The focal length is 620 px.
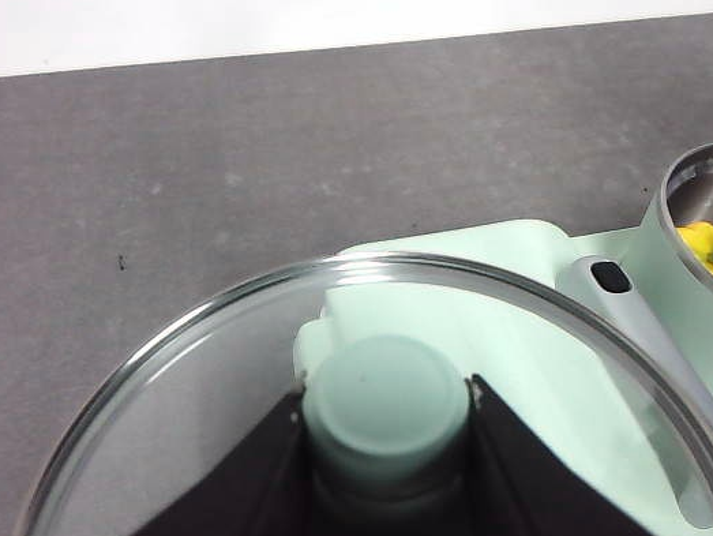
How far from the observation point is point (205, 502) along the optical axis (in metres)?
0.081

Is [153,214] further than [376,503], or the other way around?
[153,214]

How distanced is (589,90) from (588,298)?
16.31 inches

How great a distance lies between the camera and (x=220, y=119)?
607 millimetres

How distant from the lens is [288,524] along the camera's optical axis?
9.3cm

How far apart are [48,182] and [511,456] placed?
0.544 metres

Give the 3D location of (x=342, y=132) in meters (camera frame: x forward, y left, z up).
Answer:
(0.601, 0.013, 0.132)

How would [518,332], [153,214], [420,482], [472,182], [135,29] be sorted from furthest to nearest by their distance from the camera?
[135,29] → [472,182] → [153,214] → [518,332] → [420,482]

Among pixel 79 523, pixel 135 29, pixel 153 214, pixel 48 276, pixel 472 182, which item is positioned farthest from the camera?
pixel 135 29

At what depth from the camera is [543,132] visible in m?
0.611

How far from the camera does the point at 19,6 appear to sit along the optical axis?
23.26 inches

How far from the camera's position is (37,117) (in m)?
0.597

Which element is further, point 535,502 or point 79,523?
point 79,523

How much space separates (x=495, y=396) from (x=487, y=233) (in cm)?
29.7

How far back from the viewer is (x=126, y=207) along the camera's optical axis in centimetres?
52.4

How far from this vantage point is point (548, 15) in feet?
2.423

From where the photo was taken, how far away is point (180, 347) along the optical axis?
0.177 meters

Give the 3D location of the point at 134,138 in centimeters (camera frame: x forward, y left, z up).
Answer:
(58.4, 20.5, 12.0)

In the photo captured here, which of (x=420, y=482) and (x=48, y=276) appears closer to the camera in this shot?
(x=420, y=482)

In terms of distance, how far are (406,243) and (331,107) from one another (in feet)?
0.936

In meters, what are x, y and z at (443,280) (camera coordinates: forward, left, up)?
(0.188, -0.027, -0.004)

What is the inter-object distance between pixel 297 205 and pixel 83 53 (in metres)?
0.298

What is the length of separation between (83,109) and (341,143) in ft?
0.821
